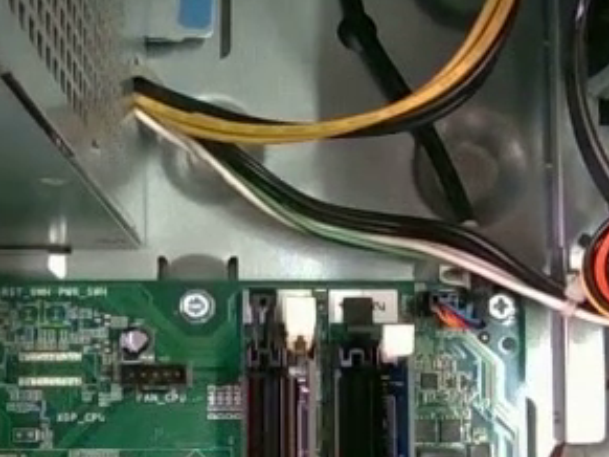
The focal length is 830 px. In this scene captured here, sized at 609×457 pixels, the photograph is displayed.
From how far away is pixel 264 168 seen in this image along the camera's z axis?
0.631 feet

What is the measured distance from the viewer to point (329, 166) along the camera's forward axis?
0.705ft

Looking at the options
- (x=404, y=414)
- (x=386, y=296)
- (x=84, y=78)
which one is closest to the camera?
(x=84, y=78)

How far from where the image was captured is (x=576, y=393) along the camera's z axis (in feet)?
0.67

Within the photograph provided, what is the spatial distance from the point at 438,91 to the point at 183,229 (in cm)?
7.7

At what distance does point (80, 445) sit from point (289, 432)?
0.05m

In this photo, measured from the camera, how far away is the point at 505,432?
0.20 m

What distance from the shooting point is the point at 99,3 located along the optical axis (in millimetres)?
145

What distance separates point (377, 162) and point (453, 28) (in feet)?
0.13

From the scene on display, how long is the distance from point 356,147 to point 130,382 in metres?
0.08

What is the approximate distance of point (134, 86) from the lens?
0.19 meters

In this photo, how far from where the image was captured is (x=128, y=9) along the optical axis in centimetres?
18.3

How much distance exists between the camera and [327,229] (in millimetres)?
196

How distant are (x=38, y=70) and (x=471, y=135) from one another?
14.3 cm

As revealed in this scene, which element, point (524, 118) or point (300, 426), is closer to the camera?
point (300, 426)

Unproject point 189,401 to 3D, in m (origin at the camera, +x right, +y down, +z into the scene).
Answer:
(-0.027, 0.041, 0.192)

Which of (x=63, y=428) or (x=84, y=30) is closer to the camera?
(x=84, y=30)

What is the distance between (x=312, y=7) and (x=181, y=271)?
0.250 ft

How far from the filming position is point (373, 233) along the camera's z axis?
0.20m

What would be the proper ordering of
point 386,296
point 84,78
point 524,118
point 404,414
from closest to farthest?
point 84,78
point 404,414
point 386,296
point 524,118

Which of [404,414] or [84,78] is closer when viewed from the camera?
[84,78]

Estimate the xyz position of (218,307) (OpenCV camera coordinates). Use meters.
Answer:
(-0.020, 0.019, 0.196)

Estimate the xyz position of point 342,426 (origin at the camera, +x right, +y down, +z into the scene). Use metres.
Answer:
(0.008, 0.045, 0.184)
